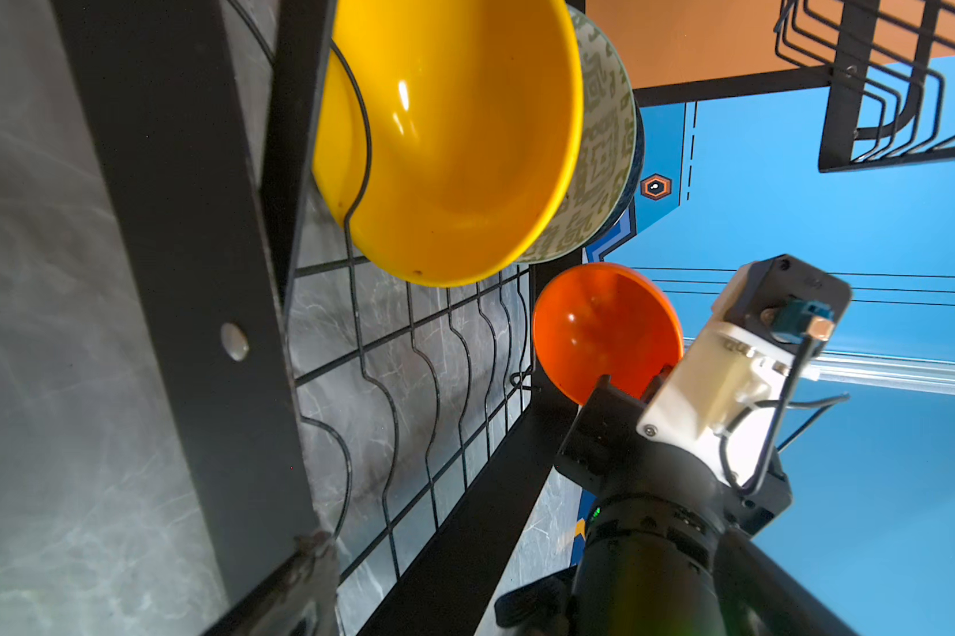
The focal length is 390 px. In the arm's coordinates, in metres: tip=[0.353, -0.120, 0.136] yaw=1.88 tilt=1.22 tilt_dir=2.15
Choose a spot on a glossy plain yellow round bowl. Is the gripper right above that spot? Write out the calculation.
Glossy plain yellow round bowl: at (464, 64)
Going straight down, the gripper lands at: (207, 465)
Gap right in the image ≈ 0.067 m
Gap up in the image ≈ 0.132 m
Image right, in the arm's axes = (cos(yaw), sin(yaw)) = (cos(1.88), sin(1.88)) = (-0.304, 0.953)
Image up, in the arm's axes = (-sin(yaw), cos(yaw)) = (-0.953, -0.304)
Move = gap right · image right + gap up · image up = 0.067 · (-0.304, 0.953) + 0.132 · (-0.953, -0.304) = (-0.146, 0.024) m
Goal = tip + move = (0.353, -0.120) + (-0.146, 0.024) = (0.207, -0.096) m
Length of the move = √((-0.146)² + 0.024²) = 0.148 m
Lined up (within 0.02 m)? 0.148 ≥ 0.02, so no
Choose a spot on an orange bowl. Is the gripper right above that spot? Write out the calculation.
Orange bowl: at (606, 328)
Going straight down, the gripper lands at: (207, 465)
Gap right in the image ≈ 0.223 m
Gap up in the image ≈ 0.009 m
Image right, in the arm's axes = (cos(yaw), sin(yaw)) = (cos(1.88), sin(1.88)) = (-0.304, 0.953)
Image up, in the arm's axes = (-sin(yaw), cos(yaw)) = (-0.953, -0.304)
Move = gap right · image right + gap up · image up = 0.223 · (-0.304, 0.953) + 0.009 · (-0.953, -0.304) = (-0.076, 0.210) m
Goal = tip + move = (0.353, -0.120) + (-0.076, 0.210) = (0.277, 0.090) m
Length of the move = √((-0.076)² + 0.210²) = 0.223 m
Lined up (within 0.02 m)? 0.223 ≥ 0.02, so no
